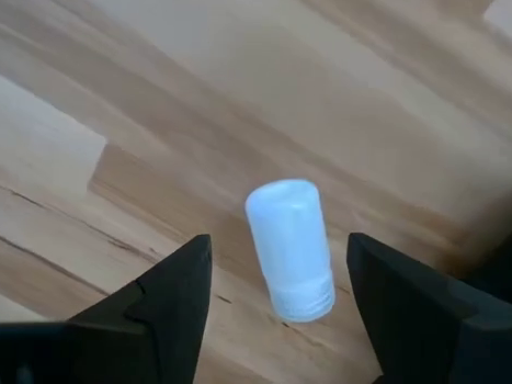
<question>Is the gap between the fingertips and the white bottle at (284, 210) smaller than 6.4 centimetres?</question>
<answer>Yes.</answer>
